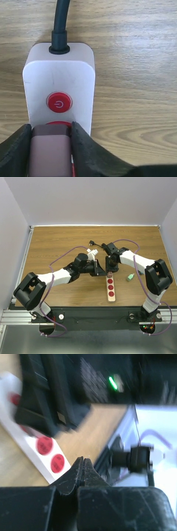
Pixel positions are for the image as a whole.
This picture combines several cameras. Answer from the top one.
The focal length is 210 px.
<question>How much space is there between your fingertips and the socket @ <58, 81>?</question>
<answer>36 millimetres</answer>
